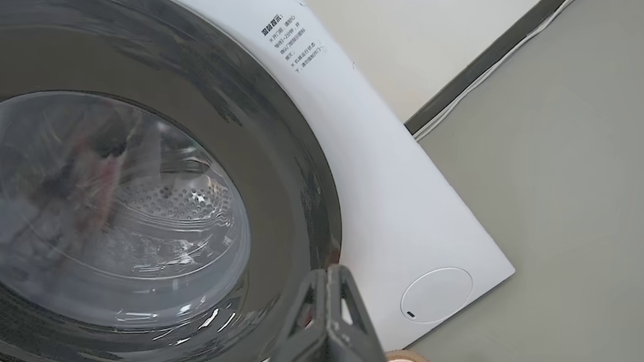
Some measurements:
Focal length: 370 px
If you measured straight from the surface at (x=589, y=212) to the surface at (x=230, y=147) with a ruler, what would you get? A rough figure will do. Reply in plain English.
Estimated: 520 mm.
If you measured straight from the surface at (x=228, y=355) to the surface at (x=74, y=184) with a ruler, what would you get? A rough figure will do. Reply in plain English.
Estimated: 282 mm.
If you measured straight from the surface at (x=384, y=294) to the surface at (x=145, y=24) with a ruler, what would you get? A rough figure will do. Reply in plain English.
Estimated: 412 mm.
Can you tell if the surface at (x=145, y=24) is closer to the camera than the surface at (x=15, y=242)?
Yep.
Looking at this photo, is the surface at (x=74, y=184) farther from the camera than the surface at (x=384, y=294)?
Nope.
